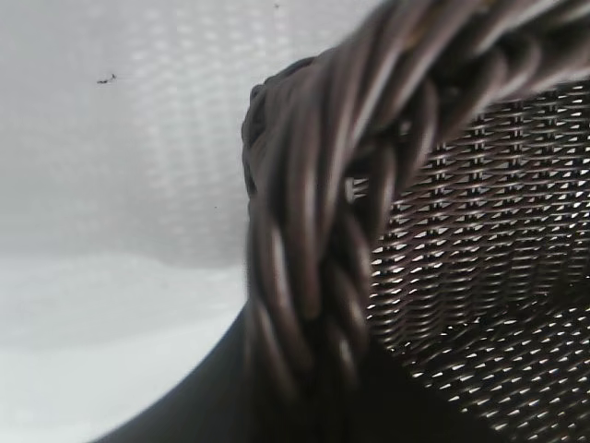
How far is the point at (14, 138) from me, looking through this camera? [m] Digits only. 0.199
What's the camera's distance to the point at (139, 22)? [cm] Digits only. 20.8
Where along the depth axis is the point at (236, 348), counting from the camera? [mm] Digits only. 89
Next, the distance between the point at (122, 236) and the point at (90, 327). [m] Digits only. 0.046
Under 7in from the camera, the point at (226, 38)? nope
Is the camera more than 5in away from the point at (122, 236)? yep
